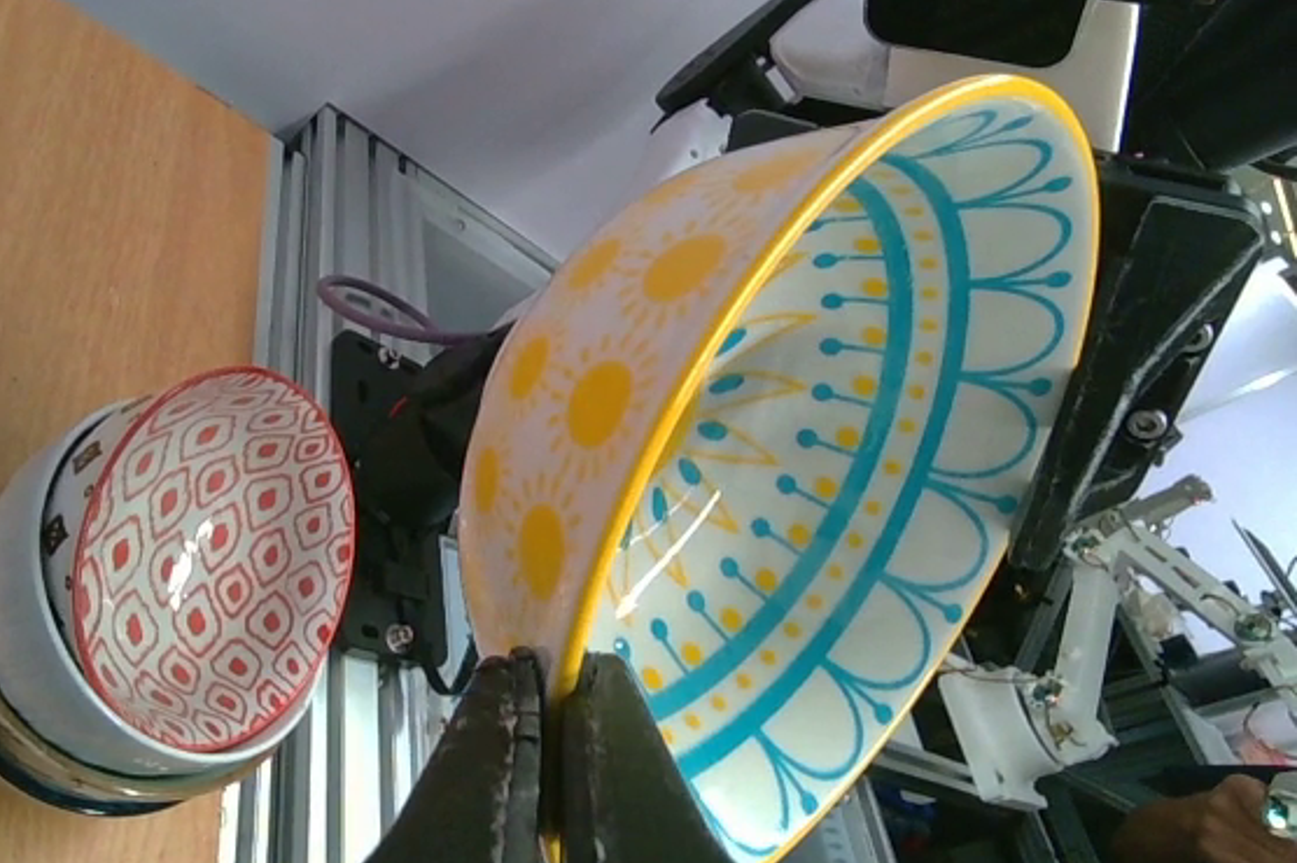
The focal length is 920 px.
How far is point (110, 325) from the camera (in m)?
0.429
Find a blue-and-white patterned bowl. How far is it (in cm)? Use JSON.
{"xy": [766, 418], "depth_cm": 17.2}
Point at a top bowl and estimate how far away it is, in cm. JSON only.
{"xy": [215, 535], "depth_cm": 32.4}
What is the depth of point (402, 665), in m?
0.464
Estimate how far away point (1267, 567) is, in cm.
239.3
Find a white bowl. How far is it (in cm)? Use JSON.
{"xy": [24, 651], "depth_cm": 23.5}
